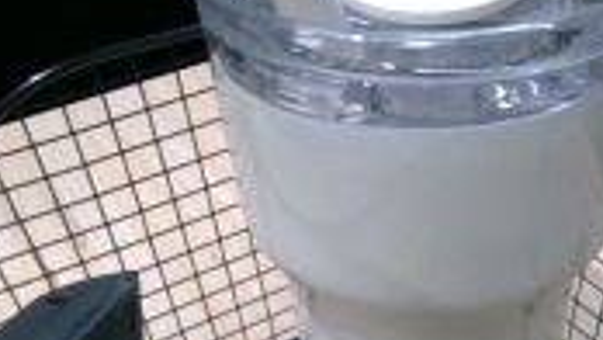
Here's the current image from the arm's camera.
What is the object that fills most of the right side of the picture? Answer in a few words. A whitish container with a clear rim
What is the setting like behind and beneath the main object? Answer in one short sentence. There is a black wire grid over a pale, light-wood-coloured surface, with darkness beyond it.
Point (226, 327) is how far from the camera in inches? That's 14.7 inches.
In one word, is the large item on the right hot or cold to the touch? Unknown; the photo can't show its temperature.
